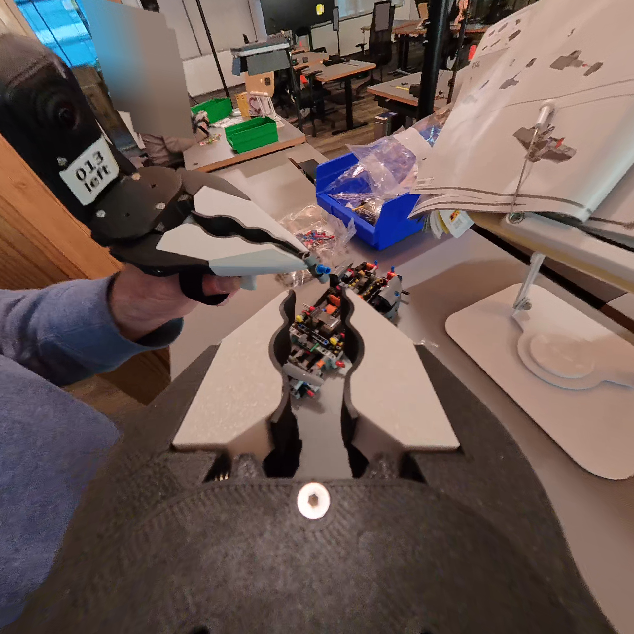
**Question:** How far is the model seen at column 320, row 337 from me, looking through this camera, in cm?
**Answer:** Approximately 35.7 cm.

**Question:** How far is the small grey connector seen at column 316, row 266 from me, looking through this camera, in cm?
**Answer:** Approximately 17.2 cm.

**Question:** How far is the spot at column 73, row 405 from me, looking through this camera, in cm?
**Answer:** Approximately 25.5 cm.

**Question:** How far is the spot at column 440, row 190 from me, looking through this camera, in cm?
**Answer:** Approximately 31.1 cm.

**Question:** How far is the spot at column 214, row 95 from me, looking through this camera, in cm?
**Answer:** Approximately 484.4 cm.

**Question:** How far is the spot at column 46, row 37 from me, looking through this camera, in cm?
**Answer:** Approximately 390.4 cm.

